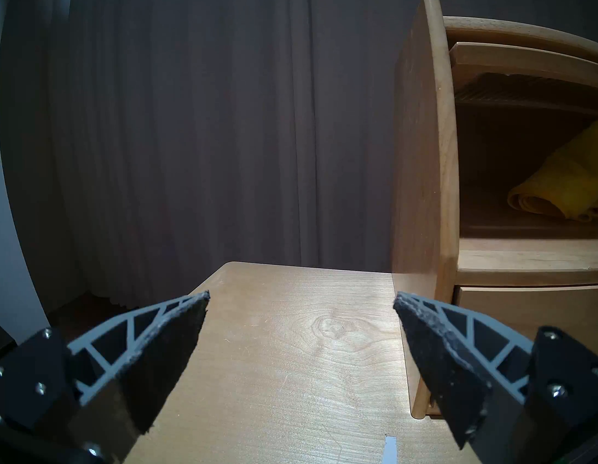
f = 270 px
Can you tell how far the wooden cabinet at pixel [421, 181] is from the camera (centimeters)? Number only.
25.1

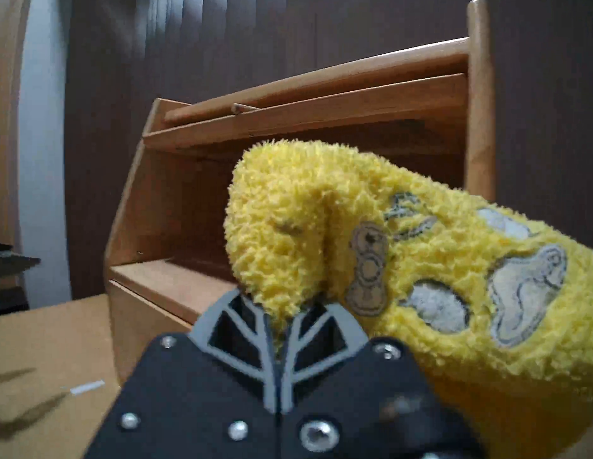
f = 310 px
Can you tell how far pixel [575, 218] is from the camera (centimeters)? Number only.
72.9

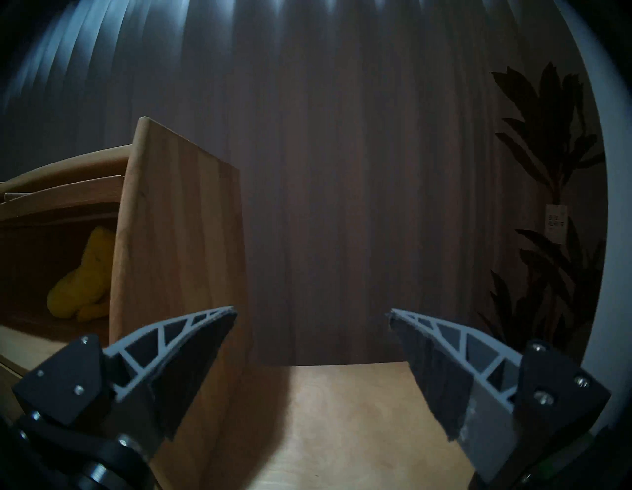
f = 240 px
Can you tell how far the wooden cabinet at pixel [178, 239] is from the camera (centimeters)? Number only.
24.6

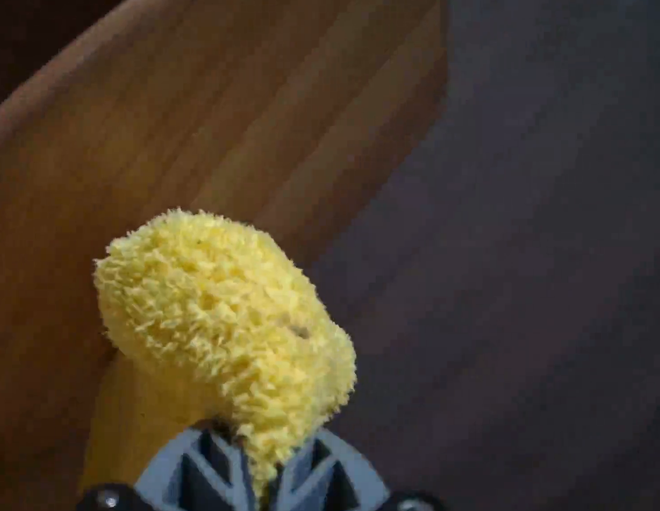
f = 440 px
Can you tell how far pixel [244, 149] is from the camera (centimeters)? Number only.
20.8

